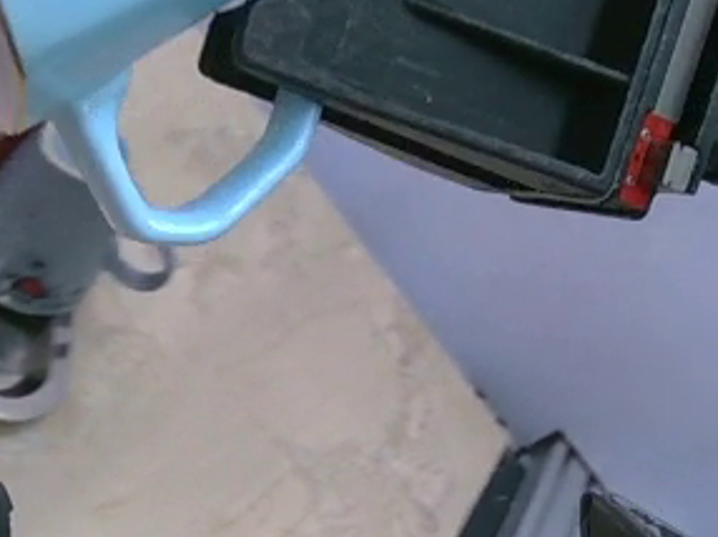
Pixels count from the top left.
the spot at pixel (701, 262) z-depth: 0.724 m
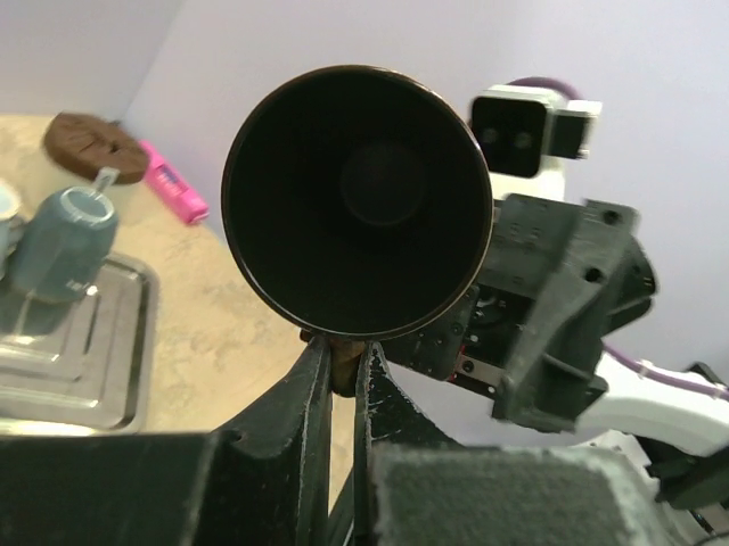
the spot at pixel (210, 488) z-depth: 0.041 m
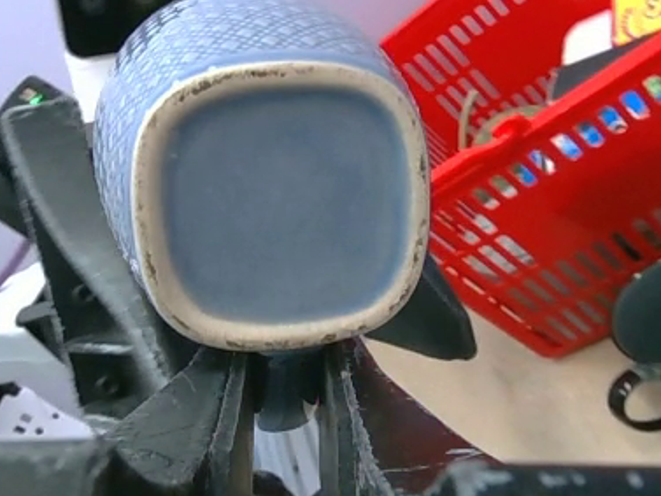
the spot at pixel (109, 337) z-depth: 0.210 m
